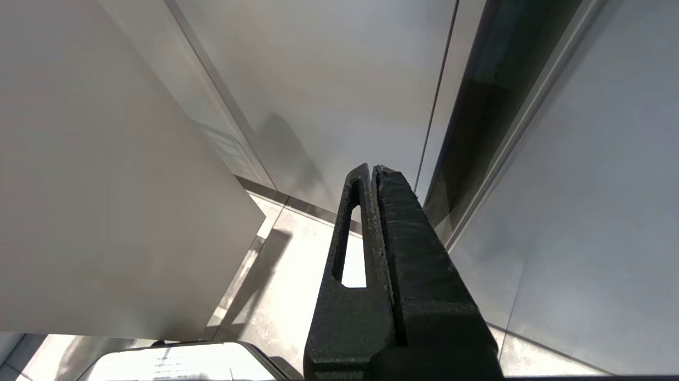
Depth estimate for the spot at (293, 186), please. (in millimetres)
798

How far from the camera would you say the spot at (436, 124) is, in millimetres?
383

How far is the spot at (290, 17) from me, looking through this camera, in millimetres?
320

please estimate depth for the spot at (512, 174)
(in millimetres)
349

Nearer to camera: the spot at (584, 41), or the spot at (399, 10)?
spot at (584, 41)

